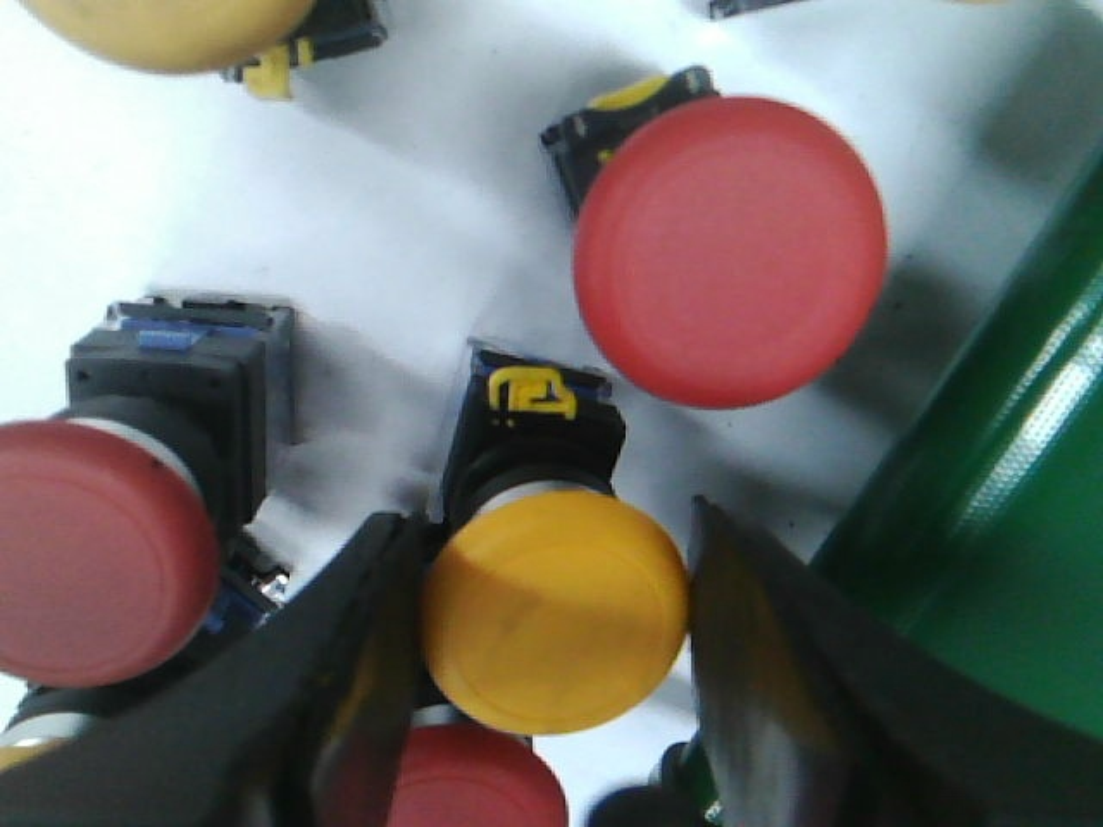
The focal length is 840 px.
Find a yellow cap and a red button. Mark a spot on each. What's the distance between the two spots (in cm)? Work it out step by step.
Yellow cap: pixel (557, 603), depth ≈ 11.6 cm
Red button: pixel (733, 248), depth ≈ 10.1 cm
Gap in the image plane ≈ 5.1 cm
Depth gap = 11.6 - 10.1 = 1.5 cm
Total distance = √(gap in the image plane² + depth gap²) = √(5.1² + 1.5²) = 5.3 cm
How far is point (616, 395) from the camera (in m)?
0.19
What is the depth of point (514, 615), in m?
0.12
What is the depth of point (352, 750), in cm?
8.8
